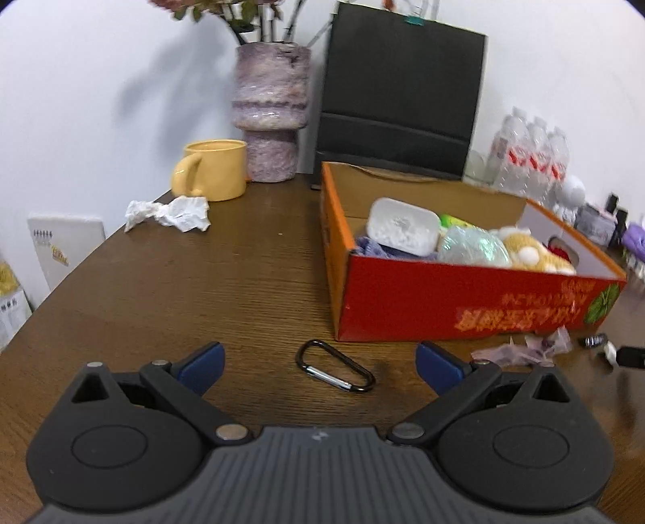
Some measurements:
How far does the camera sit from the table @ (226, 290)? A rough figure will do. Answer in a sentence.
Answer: Seen from the camera, the table @ (226, 290) lies at a depth of 24 centimeters.
